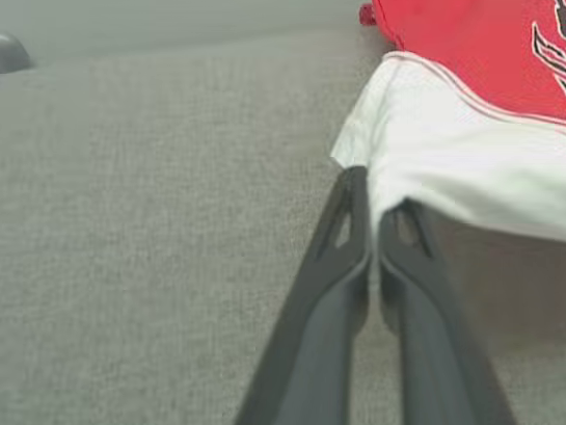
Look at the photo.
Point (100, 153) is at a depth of 28 centimeters.
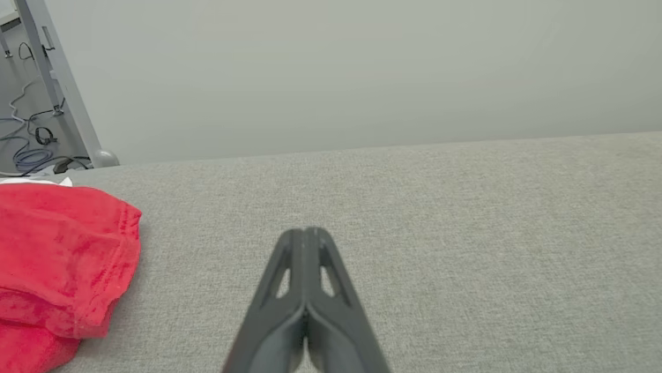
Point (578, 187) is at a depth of 39 centimeters.
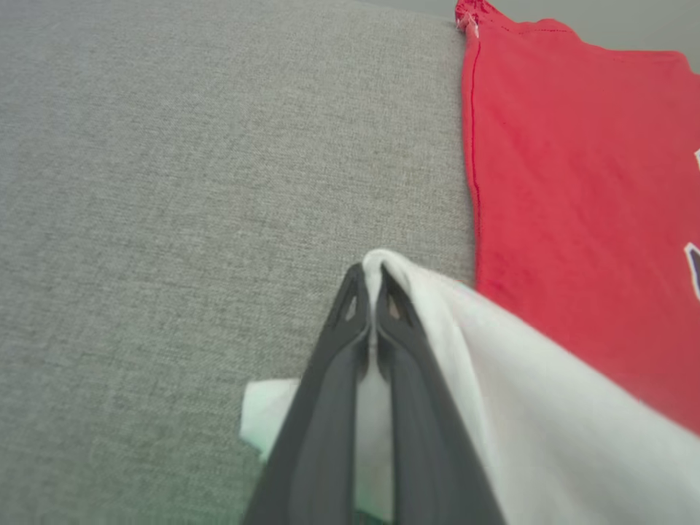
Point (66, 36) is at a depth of 20 centimeters.
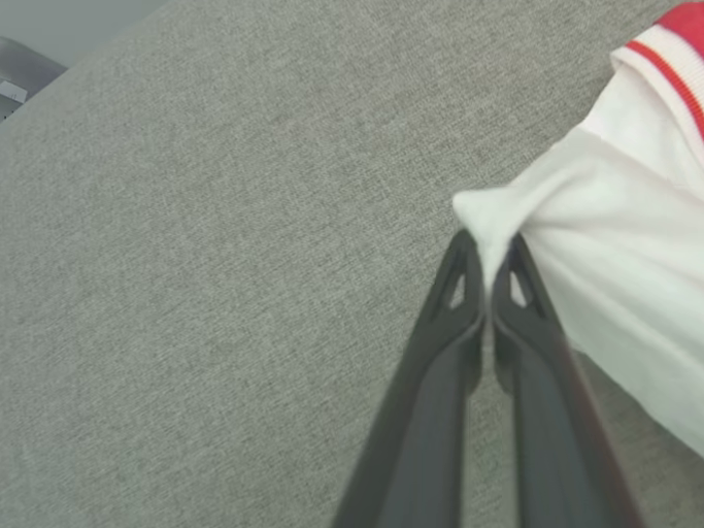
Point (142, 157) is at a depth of 23 centimeters.
